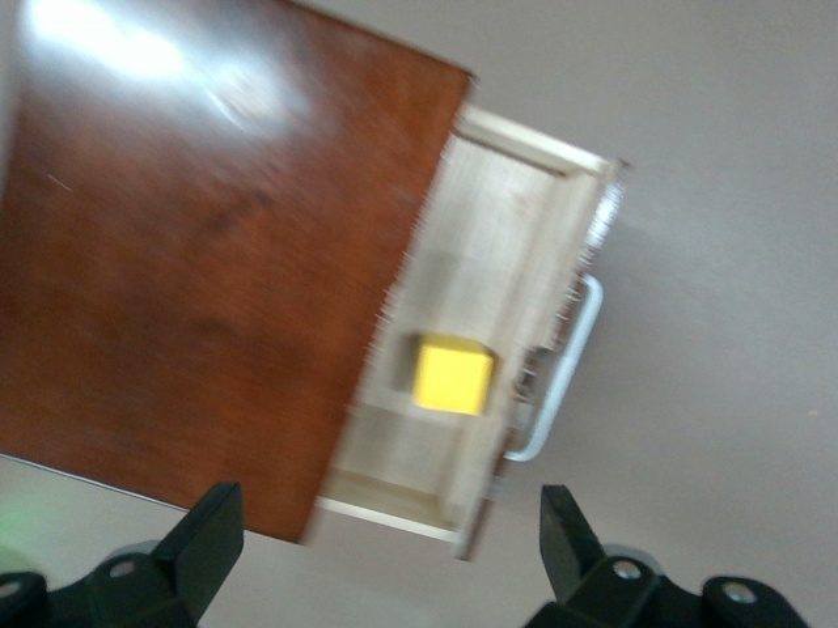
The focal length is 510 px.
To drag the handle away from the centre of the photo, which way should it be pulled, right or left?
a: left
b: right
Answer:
b: right
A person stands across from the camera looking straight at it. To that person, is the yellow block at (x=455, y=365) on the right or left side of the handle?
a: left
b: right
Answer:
b: right
